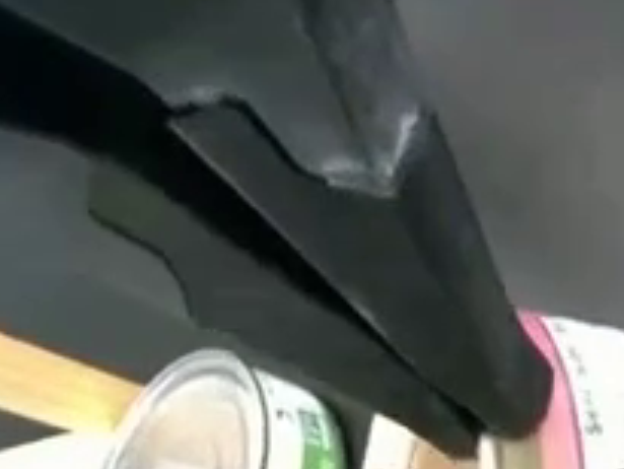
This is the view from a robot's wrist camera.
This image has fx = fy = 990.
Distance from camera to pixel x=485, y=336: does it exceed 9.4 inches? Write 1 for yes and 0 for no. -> 0
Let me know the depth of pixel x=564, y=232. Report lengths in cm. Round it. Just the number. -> 26
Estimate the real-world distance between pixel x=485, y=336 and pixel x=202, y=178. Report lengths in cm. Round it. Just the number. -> 3
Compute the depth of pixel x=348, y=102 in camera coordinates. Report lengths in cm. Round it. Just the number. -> 9
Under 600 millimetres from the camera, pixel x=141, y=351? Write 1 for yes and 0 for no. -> 1
